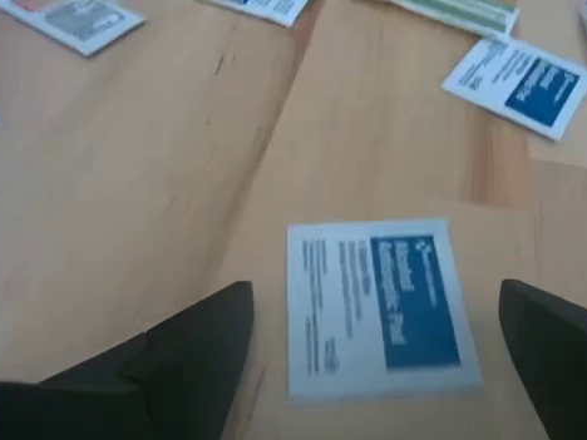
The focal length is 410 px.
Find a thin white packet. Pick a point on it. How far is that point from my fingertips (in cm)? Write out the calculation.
Where the fingertips would meet: pixel (379, 297), depth: about 10.9 cm
Thin white packet: pixel (509, 77), depth: about 16.9 cm
Forward = object depth - fingertip depth = 16.9 - 10.9 = 6.0 cm
Right of the fingertips: about 6.1 cm
Down from the fingertips: about -8.2 cm
Distance = sqrt(forward^2 + right^2 + down^2) = sqrt(6.0^2 + 6.1^2 + (-8.2)^2) = 11.9 cm
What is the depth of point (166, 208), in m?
0.126
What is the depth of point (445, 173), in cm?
14.0
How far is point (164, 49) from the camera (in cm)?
16.5
